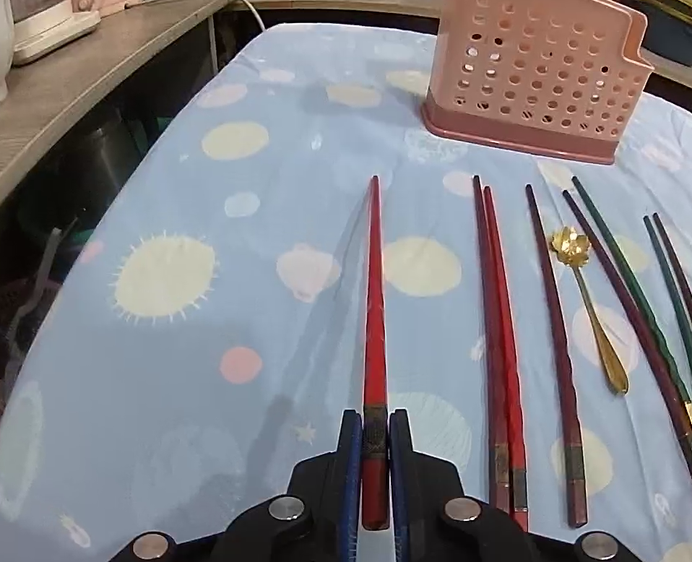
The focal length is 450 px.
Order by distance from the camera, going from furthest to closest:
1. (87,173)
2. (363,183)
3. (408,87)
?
1. (87,173)
2. (408,87)
3. (363,183)

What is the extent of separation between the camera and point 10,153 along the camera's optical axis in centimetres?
25.6

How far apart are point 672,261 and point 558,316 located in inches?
5.36

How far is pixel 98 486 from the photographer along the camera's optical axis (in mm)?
159

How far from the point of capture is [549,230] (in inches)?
10.92

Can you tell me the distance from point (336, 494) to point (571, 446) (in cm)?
14.3

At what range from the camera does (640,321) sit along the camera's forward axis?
8.87 inches

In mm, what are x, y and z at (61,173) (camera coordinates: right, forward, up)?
(-396, 514, 153)

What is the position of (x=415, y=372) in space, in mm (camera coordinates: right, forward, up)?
(33, 204, -43)

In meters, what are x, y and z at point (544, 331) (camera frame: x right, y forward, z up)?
(0.107, 0.222, -0.027)

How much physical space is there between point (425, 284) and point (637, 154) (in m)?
0.311

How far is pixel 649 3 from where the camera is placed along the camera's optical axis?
1.934 feet

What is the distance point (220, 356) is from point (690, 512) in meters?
0.251

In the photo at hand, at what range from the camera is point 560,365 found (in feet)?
0.676

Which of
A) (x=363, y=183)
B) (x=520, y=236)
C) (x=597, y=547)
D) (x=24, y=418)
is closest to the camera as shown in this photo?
(x=597, y=547)

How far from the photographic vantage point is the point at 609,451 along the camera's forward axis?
176 millimetres

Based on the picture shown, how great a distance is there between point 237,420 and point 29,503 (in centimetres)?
11.5

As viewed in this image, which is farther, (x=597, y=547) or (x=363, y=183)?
(x=363, y=183)

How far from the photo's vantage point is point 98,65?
1.209ft

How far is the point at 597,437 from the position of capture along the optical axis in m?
0.181

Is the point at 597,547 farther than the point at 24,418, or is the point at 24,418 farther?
the point at 24,418

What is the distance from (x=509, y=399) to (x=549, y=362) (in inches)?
1.43

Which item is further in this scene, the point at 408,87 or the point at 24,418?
the point at 408,87
